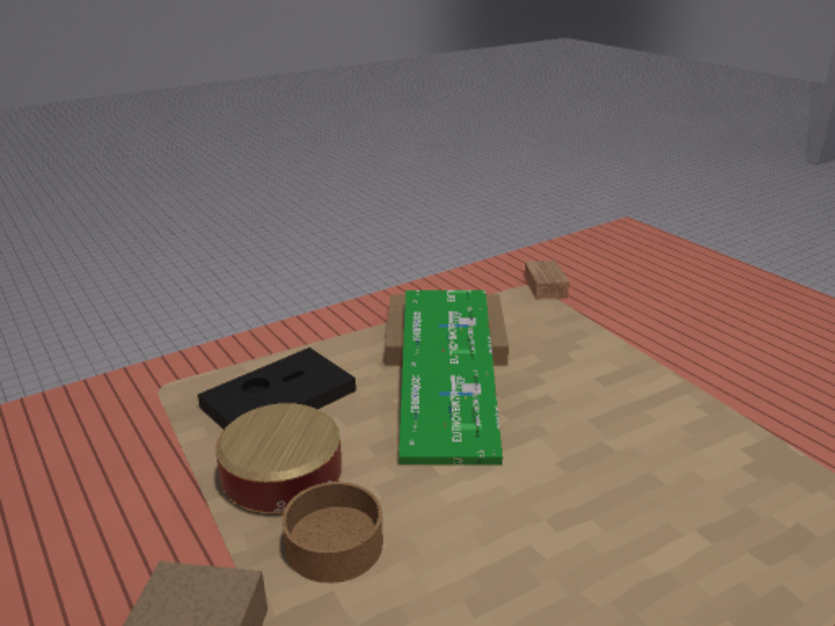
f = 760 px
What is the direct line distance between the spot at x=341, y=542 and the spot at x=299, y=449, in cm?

7 centimetres

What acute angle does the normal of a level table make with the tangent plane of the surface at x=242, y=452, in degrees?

90°

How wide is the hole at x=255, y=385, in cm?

2 centimetres

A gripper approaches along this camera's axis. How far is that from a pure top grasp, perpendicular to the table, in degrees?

62°

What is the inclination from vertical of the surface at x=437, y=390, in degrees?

82°

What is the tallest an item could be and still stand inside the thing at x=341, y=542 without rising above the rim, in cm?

2 centimetres

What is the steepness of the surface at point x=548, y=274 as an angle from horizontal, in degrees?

1°

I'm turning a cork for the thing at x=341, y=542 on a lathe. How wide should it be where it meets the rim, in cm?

6 centimetres

